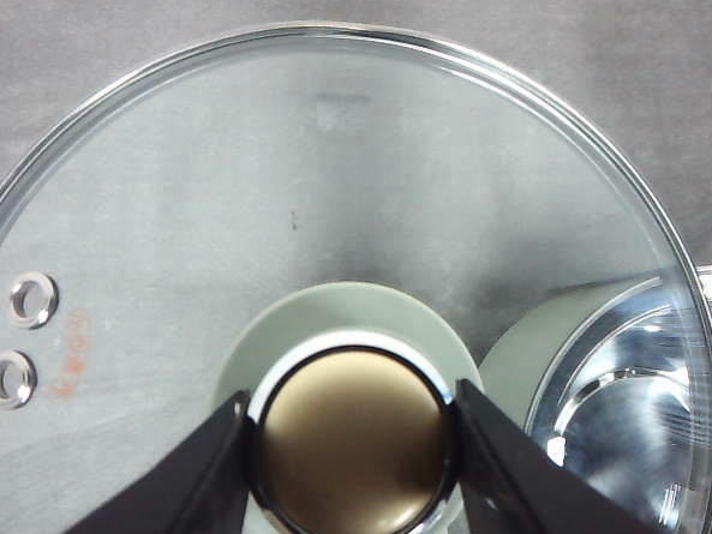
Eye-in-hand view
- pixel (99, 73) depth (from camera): 17.5 inches.
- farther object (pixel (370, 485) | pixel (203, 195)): Pixel (203, 195).
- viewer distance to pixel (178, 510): 3.1 inches.
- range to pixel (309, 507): 4.2 inches.
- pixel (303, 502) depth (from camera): 4.2 inches.
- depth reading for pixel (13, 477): 15.0 inches.
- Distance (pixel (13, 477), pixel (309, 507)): 14.6 inches.
